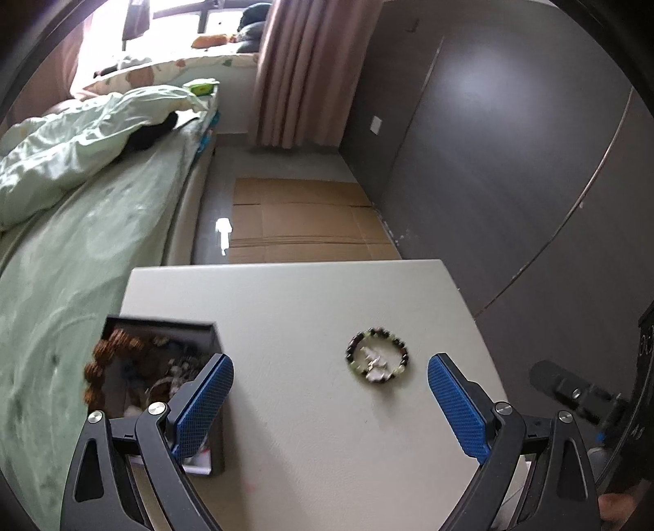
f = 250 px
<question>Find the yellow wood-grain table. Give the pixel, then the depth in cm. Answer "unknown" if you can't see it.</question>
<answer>unknown</answer>
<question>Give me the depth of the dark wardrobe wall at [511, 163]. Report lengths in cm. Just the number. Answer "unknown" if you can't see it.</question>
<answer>47.7</answer>
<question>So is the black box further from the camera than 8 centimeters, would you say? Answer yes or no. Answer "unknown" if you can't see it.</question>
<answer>Yes</answer>
